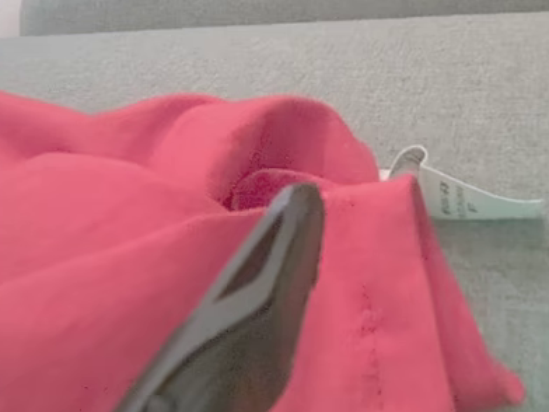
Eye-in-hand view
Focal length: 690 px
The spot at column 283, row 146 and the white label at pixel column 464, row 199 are 52 millimeters apart.
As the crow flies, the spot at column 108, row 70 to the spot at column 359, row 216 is 230 millimeters.
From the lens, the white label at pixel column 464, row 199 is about 190 millimeters away.
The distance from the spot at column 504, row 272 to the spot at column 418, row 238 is 53 millimeters.
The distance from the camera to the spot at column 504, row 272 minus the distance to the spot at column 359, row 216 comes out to 36 millimeters.
